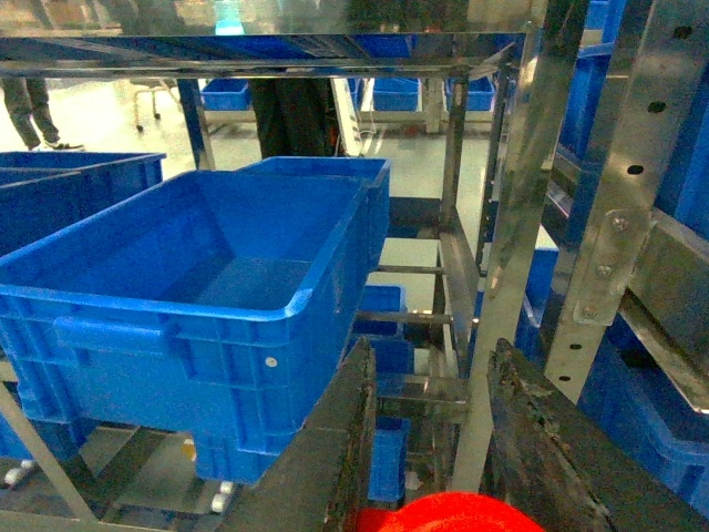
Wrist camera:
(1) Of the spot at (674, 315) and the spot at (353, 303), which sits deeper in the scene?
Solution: spot at (353, 303)
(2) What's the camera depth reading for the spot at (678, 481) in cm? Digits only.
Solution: 45.5
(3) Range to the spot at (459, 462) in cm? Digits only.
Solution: 59.8
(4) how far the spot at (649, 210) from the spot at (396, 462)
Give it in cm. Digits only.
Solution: 63.6
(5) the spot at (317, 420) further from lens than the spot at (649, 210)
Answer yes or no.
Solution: No
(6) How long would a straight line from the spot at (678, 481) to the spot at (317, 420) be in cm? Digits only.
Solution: 53.9
